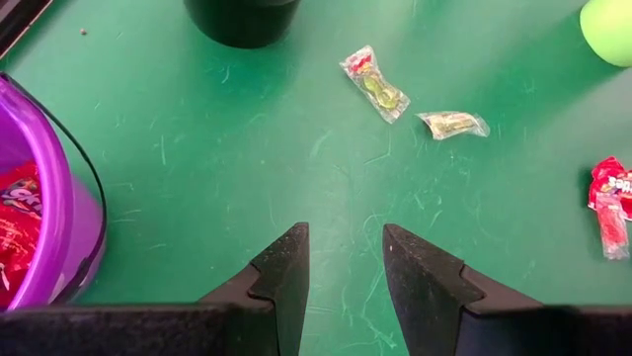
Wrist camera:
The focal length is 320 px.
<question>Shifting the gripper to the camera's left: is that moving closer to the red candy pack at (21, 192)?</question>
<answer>yes</answer>
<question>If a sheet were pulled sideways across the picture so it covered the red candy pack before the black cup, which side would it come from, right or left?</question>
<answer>left</answer>
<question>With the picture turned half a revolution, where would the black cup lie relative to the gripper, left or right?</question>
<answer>right</answer>
